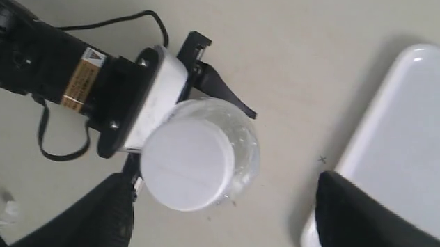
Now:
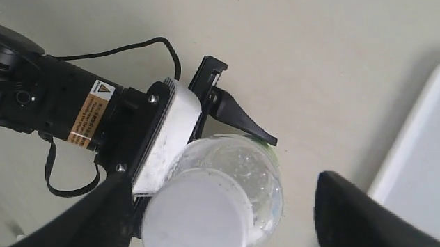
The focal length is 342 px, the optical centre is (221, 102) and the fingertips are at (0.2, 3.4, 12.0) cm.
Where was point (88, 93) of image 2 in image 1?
[80, 58]
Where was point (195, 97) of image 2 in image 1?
[181, 65]
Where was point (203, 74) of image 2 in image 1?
[188, 47]
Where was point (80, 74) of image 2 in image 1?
[72, 41]
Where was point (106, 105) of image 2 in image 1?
[97, 71]
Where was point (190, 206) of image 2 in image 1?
[181, 141]
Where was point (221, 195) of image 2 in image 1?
[207, 133]
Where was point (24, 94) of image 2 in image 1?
[19, 56]
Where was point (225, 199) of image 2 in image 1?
[211, 137]
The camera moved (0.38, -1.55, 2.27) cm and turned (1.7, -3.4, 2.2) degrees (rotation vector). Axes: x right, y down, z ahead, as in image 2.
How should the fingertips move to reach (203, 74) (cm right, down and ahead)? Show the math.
In image 1: (188, 47)
Lens distortion: small, but the point shifts too little to triangulate reliably
Estimated depth: about 29.4 cm
Right of the camera = (x - centre x) * depth / focal length = (203 - 221) * 29.4 / 342 = -1.5 cm
Down from the camera = (y - centre y) * depth / focal length = (74 - 102) * 29.4 / 342 = -2.4 cm
From the fingertips = (right, down, depth) - fingertips = (-1.5, -2.4, 29.4) - (0.2, 3.4, 12.0) = (-1.7, -5.8, 17.4) cm
Between the fingers? no
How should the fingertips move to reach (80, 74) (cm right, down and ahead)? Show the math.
In image 1: (72, 41)
Lens distortion: small
With the camera's turn undone = (72, 41) rotated by (-1.7, 3.4, -2.2) degrees = (94, 58)
Disparity in y = 58 - 74 = -16 px
Pixels from centre = 58 - 102 = -44 px
Depth = (focal length * move down - pixels from centre * move ahead) / disparity = (342 * (-1.55) - (-44) * 2.27) / (-16) = (-530.1 - (-99.88)) / (-16) = -430.22 / (-16) = 26.9 cm
Right of the camera = (x - centre x) * depth / focal length = (80 - 221) * 26.9 / 342 = -11.1 cm
Down from the camera = (y - centre y) * depth / focal length = (74 - 102) * 26.9 / 342 = -2.2 cm
From the fingertips = (right, down, depth) - fingertips = (-11.1, -2.2, 26.9) - (0.2, 3.4, 12.0) = (-11.3, -5.6, 14.9) cm
Between the fingers? no
